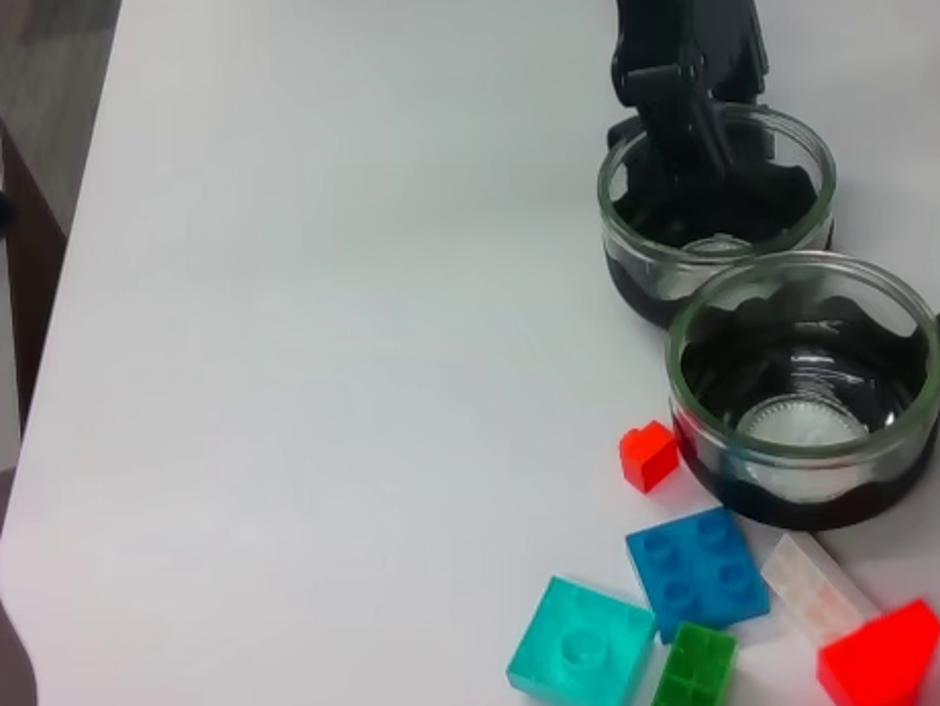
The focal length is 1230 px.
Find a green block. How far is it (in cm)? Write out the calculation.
Pixel: (690, 694)
Endpoints: (660, 680), (723, 699)
Apparent size = √((723 - 660)² + (699 - 680)²) = 66 px
Physical size ≈ 1.6 cm
Depth = focal length × physical size / apparent size = 1230 × 1.6 / 66 = 29.8 cm
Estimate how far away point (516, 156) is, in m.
0.499
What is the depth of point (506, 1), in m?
0.577
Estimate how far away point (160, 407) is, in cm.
43.9
